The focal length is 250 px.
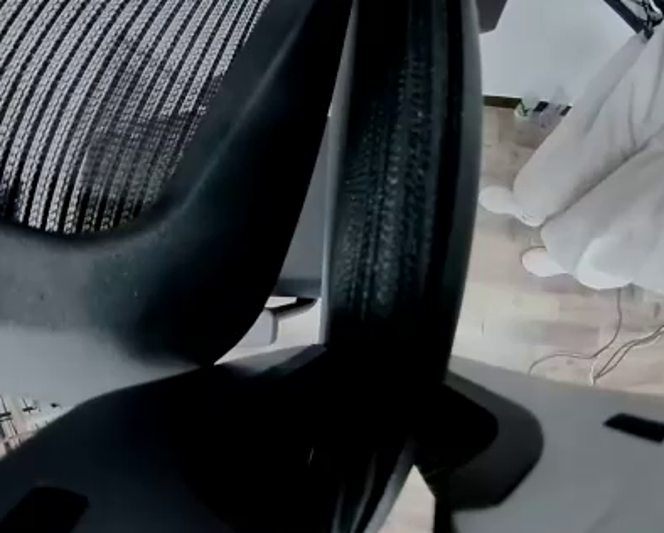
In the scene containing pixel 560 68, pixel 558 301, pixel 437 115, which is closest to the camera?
pixel 437 115

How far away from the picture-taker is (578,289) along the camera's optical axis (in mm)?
716

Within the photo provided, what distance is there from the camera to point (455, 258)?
0.230ft

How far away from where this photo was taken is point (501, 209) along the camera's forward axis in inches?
31.36

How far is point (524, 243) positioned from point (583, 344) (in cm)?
48.1

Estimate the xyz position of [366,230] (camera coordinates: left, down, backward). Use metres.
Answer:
(-0.010, -0.011, -0.074)

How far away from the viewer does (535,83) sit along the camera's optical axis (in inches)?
22.98

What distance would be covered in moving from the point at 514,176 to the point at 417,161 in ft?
3.357

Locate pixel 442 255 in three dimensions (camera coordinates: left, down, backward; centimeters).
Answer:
(-3.2, -0.3, -6.9)

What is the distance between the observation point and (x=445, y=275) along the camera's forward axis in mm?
71

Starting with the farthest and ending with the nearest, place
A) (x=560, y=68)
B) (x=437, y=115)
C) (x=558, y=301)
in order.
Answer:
(x=558, y=301)
(x=560, y=68)
(x=437, y=115)

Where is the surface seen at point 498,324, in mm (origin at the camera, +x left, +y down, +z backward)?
(-604, 232, -828)

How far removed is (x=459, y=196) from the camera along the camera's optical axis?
2.57 inches

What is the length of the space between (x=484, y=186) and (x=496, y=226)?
162 mm

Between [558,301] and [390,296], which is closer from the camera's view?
[390,296]

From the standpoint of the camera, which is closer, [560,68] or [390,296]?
[390,296]

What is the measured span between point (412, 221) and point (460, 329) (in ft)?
3.140

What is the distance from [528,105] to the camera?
651 mm

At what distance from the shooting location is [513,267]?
80.3 cm

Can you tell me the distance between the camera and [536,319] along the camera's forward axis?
777 mm

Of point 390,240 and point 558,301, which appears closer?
point 390,240

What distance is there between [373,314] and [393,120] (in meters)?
0.059

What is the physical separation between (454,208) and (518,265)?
975 mm
